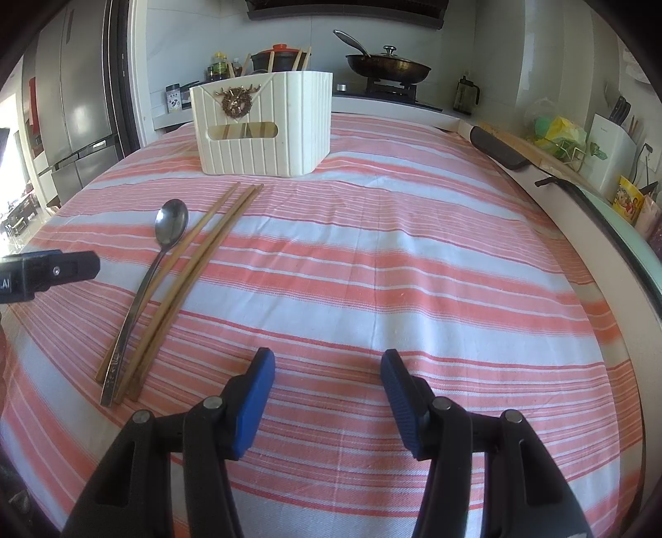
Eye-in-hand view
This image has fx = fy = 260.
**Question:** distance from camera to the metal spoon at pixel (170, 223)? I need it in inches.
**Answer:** 7.2

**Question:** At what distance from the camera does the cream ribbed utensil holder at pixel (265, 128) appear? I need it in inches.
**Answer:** 9.1

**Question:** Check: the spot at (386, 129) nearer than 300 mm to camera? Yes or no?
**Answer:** No.

